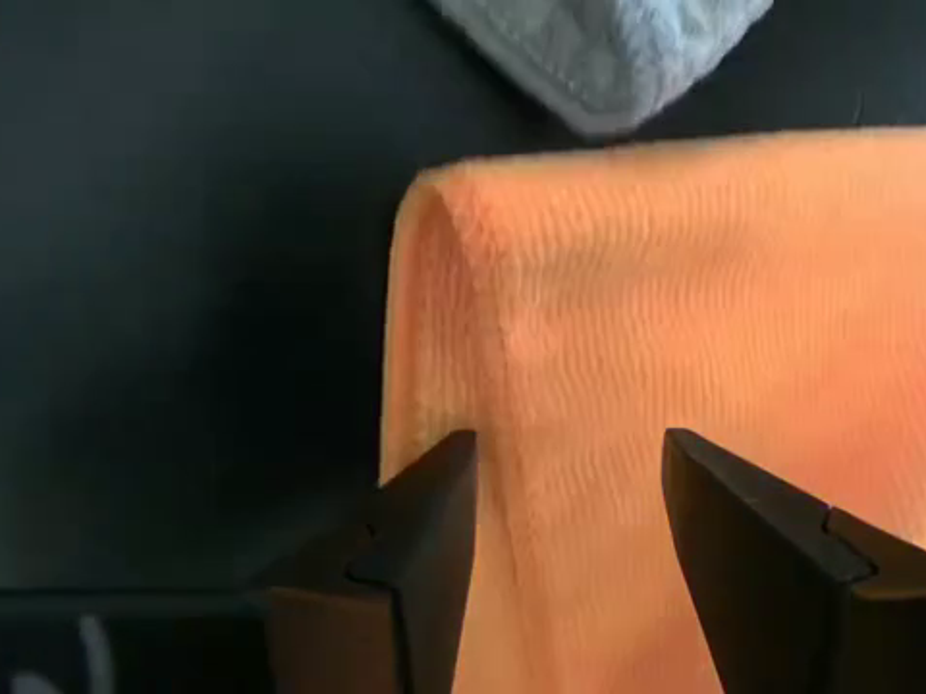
[request] how to center the jaws on the white-grey towel @ (608, 56)? left or right, up or down, how much
A rough figure will do. Spell it out.
[reply] right zero centimetres and up six centimetres
[request] how to center the jaws on the orange towel @ (830, 297)? left or right, up or down, how much
A rough figure will do. Spell it out.
[reply] right five centimetres and up two centimetres
[request] Guess how far the white-grey towel @ (608, 56) is from the lens. A rough figure will do. Spell it out.
[reply] eight centimetres
